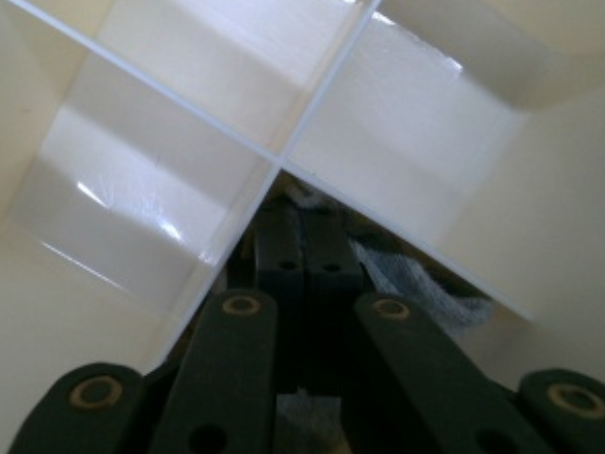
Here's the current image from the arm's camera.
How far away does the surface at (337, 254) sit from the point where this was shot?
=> 83 millimeters
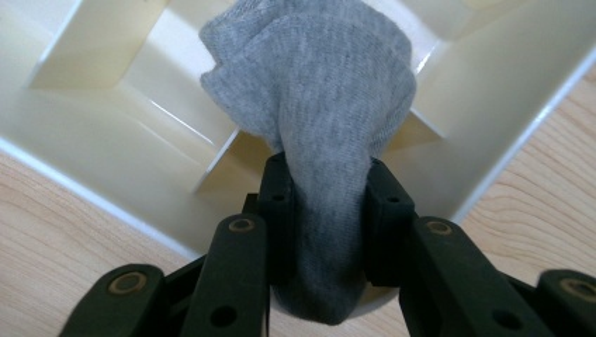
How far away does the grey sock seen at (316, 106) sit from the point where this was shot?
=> 78 millimeters
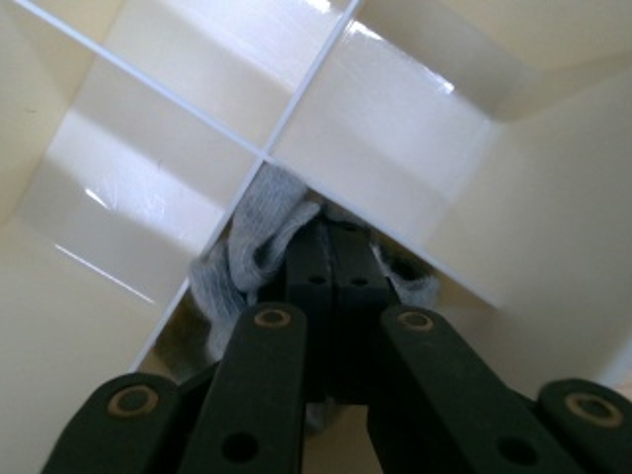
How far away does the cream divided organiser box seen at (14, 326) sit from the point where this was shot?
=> 95 millimeters
